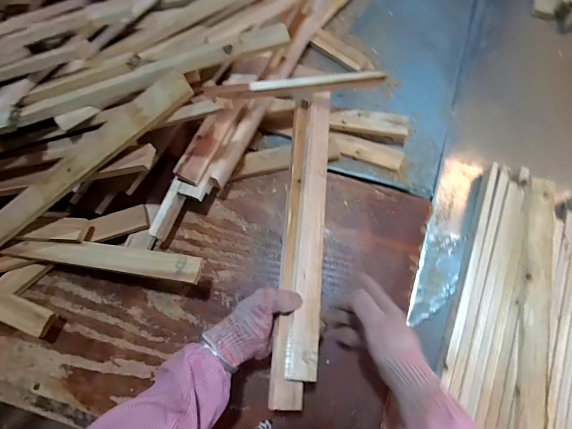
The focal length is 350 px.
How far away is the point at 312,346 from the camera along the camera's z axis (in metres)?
0.463

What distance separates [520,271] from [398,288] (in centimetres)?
19.3

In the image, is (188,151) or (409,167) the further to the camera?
(409,167)

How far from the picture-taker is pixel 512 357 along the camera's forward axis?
513 mm

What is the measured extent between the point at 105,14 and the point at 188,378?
23.31 inches

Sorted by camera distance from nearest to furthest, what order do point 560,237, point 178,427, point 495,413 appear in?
point 178,427, point 495,413, point 560,237

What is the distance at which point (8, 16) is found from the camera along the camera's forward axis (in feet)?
2.174

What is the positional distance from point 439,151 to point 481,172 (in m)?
0.087

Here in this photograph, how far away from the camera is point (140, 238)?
0.614 metres

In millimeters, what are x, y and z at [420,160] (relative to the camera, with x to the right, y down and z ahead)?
(260, -103, 662)

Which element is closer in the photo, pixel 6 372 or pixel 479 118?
pixel 6 372

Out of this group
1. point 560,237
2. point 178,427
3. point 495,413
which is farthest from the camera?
point 560,237

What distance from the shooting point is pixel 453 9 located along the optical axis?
0.752 meters

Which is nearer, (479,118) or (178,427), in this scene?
(178,427)

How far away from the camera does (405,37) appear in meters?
0.741

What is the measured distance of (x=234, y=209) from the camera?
0.646 meters

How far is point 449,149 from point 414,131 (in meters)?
0.076

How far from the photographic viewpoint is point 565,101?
717mm

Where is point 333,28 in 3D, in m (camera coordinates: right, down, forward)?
(0.105, -0.402, 0.757)

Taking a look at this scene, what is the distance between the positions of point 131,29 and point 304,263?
51.8cm

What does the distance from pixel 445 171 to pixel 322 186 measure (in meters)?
0.262

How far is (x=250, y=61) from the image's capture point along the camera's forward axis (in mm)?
626

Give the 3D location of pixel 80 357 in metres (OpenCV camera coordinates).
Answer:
(-0.328, 0.228, 0.584)
